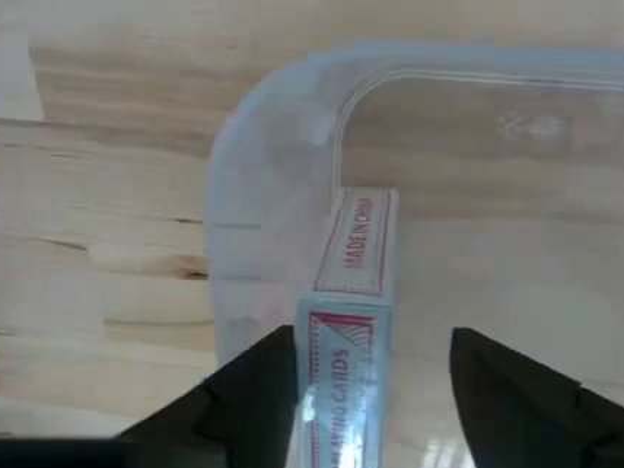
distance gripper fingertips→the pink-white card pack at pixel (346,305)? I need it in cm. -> 2.4 cm.
